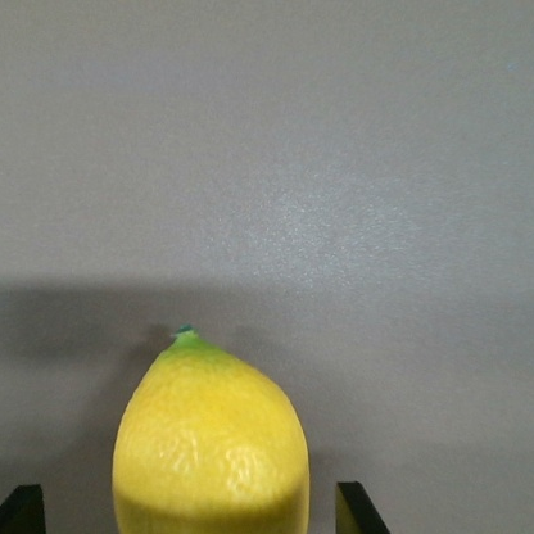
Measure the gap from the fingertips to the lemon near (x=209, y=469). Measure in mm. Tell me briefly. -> The Euclidean distance from the gripper fingertips to the lemon near (x=209, y=469) is 37 millimetres.
